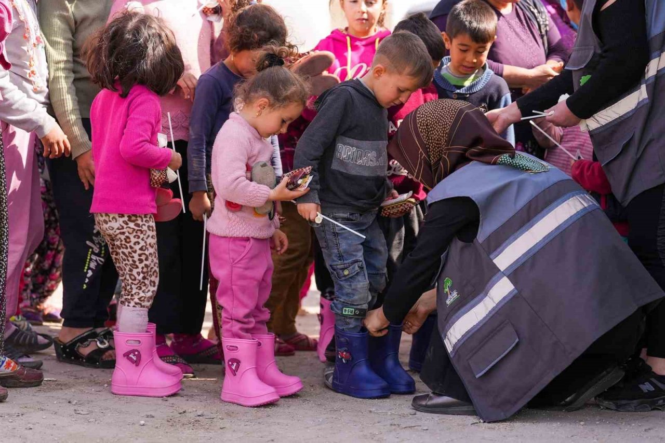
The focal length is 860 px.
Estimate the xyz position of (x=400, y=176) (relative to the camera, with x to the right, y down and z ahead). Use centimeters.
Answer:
(31, -20, 385)

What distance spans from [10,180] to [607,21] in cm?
262

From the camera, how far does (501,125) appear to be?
143 inches

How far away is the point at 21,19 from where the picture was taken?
3572mm

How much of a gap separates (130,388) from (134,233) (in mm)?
615

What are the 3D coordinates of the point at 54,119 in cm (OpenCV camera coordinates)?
(-123, -46, 379)

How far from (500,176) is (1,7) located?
190 cm

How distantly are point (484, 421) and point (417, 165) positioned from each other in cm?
101

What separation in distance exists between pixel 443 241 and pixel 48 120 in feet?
5.71

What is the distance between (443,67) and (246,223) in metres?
1.40

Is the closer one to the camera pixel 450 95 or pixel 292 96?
pixel 292 96

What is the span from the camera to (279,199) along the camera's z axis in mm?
3309

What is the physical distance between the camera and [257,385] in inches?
130

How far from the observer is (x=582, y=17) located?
3410mm

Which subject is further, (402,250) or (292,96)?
(402,250)

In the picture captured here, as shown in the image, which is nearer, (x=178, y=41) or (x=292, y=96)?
(x=292, y=96)

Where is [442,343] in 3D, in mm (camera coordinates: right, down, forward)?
(412, 459, 3209)

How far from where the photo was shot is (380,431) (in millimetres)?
2939

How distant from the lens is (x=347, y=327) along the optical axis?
354 cm

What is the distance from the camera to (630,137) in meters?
3.27

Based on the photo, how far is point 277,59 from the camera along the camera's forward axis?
140 inches
